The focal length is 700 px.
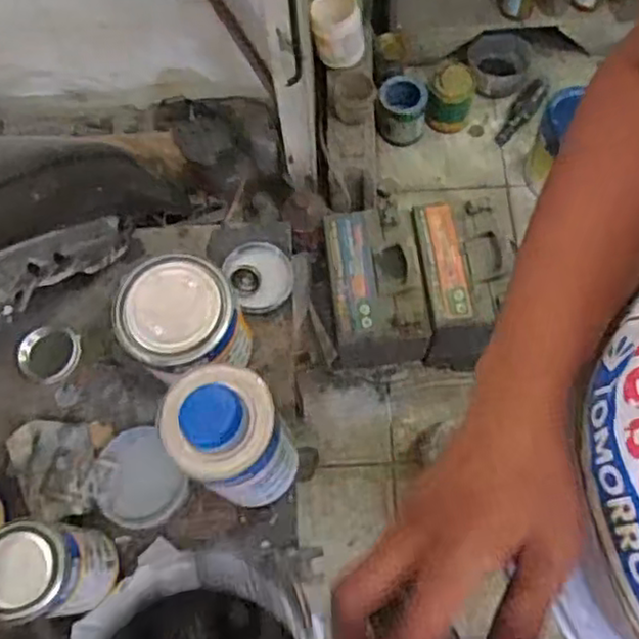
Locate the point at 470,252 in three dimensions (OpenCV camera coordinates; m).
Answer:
(0.289, -0.134, 1.319)

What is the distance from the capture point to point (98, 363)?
75.7 centimetres

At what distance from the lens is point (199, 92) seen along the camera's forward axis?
1.535m

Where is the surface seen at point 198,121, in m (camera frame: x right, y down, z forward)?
(-0.250, -0.422, 1.447)

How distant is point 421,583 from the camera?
1.101 ft

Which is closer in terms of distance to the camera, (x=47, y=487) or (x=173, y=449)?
(x=173, y=449)

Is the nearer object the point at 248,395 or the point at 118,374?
the point at 248,395

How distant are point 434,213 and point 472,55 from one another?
0.598 meters

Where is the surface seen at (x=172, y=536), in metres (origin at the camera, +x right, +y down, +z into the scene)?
(-0.134, 0.195, 0.675)

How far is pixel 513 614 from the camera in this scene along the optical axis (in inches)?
13.51

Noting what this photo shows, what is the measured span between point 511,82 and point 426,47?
0.759 feet

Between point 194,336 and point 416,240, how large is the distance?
795 mm

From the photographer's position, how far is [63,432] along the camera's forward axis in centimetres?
71.7

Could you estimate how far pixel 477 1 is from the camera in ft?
5.466

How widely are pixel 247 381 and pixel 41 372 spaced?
32.2 centimetres

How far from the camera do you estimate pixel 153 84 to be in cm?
150.1

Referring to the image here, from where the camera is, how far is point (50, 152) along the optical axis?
2.758 feet

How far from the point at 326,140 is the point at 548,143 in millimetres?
489

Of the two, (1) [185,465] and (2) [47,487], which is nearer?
(1) [185,465]

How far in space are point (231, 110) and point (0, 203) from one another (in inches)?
31.74

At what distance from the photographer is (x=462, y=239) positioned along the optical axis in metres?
1.333
